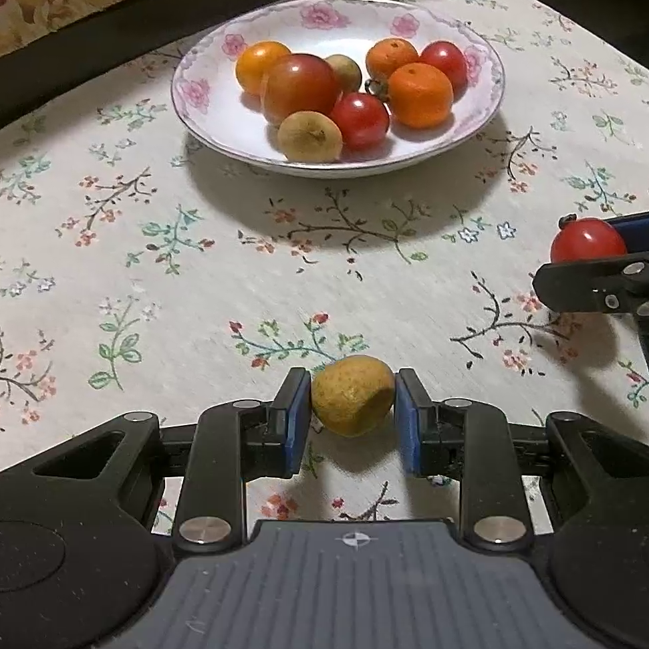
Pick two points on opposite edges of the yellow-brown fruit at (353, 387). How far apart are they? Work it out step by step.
True size ≈ 2.6 cm
Edges: (353, 355), (353, 437)
Size in the image = 437 - 355 = 82 px
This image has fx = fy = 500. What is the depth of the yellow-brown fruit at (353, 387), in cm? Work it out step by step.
Distance from the camera = focal length × true size / size in the image = 500 × 2.6 / 82 = 15.9 cm
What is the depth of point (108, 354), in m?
0.184
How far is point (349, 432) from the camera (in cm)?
15.2
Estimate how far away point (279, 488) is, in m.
0.155
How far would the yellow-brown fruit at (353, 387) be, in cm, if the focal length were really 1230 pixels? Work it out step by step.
Distance from the camera = focal length × true size / size in the image = 1230 × 2.6 / 82 = 39.0 cm
